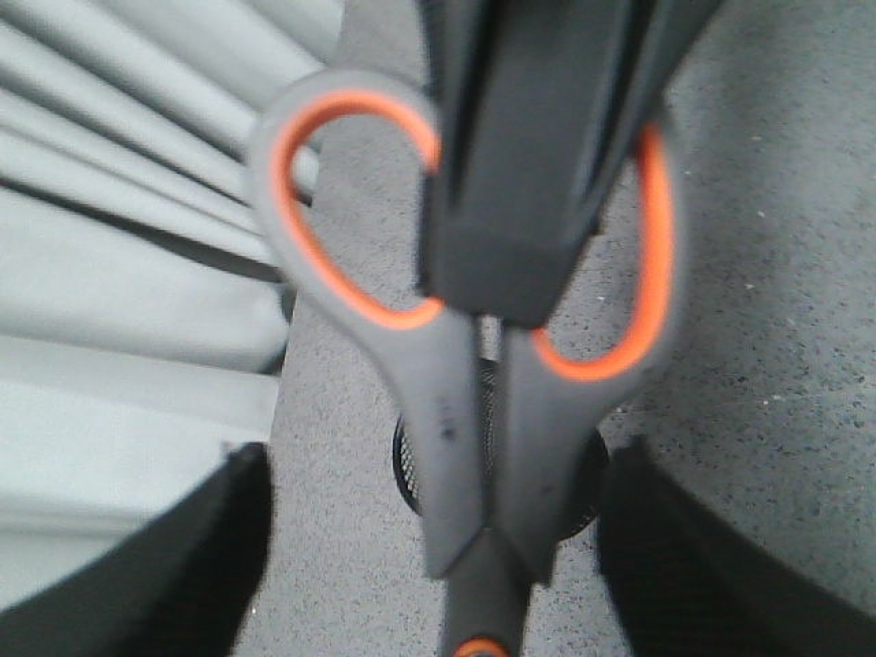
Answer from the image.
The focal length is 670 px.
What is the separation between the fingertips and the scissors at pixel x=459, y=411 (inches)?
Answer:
0.8 inches
